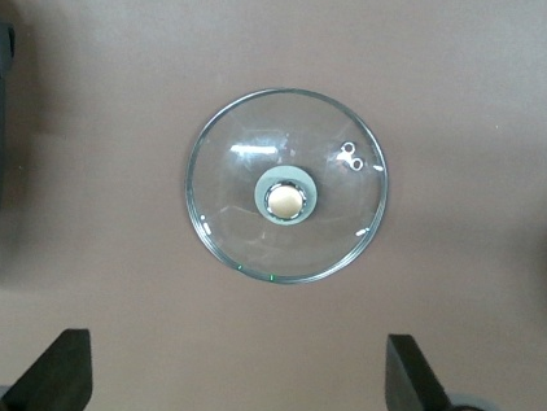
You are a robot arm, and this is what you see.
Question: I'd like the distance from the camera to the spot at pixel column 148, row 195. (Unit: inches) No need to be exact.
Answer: 24 in from the camera.

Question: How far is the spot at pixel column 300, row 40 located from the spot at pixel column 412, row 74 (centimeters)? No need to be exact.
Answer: My estimate is 13 cm.

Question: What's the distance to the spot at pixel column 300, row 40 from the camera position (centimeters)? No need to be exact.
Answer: About 56 cm from the camera.

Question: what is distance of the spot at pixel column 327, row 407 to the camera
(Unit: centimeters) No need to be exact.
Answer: Close to 69 cm.

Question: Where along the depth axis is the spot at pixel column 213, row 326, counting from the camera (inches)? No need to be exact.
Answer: That's 26 in.

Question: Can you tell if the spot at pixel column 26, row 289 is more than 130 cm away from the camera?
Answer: no

